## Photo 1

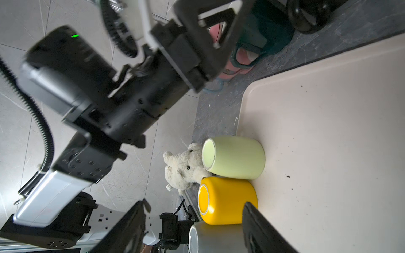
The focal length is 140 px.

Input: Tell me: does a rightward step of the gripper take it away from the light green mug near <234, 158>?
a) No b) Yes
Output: a
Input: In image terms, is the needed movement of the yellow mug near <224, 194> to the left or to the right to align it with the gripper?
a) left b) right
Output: a
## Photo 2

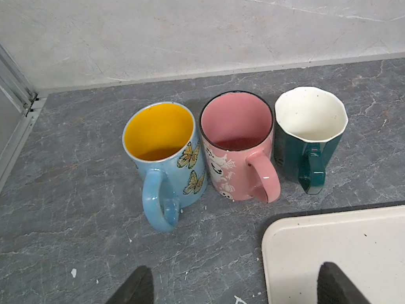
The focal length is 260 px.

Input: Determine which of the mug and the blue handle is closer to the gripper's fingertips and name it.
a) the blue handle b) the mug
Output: a
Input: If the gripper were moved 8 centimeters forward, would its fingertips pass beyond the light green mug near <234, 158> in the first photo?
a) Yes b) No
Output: b
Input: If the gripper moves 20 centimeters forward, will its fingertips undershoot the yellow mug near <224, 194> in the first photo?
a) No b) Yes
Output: a
